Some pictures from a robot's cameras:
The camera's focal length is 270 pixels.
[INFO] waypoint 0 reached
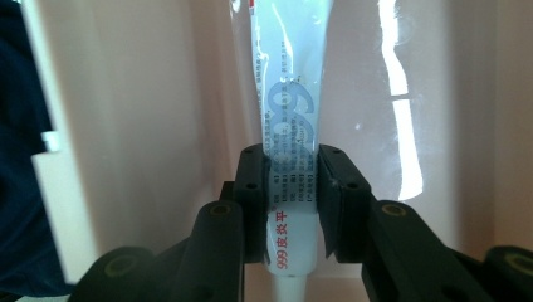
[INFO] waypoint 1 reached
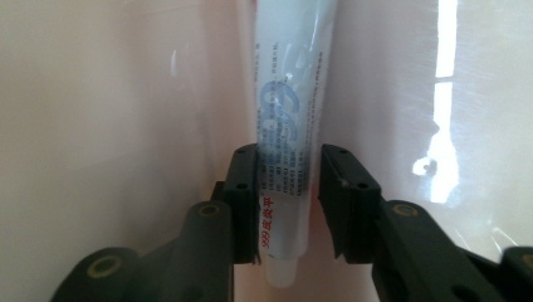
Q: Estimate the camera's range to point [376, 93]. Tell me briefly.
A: Looks like 4.2 inches.
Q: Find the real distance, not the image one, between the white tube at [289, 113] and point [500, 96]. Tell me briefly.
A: Just about 2.9 inches.
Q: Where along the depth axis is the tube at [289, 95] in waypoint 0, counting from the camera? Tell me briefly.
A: It's 3.5 inches away.
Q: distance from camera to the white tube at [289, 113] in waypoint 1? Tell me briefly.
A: It's about 3.4 inches away.
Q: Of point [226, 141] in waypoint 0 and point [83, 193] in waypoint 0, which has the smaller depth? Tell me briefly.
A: Pretty sure it's point [83, 193] in waypoint 0.
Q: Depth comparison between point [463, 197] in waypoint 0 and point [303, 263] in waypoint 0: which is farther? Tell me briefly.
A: I think point [463, 197] in waypoint 0.
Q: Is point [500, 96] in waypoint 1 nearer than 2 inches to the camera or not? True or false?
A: false
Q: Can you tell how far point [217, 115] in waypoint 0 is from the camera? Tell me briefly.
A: Depth: 7.2 inches.
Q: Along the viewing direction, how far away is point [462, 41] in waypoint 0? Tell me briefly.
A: 5.8 inches, roughly.
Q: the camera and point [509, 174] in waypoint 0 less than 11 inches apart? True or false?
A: true
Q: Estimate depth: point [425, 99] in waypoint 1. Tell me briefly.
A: Depth: 4.0 inches.
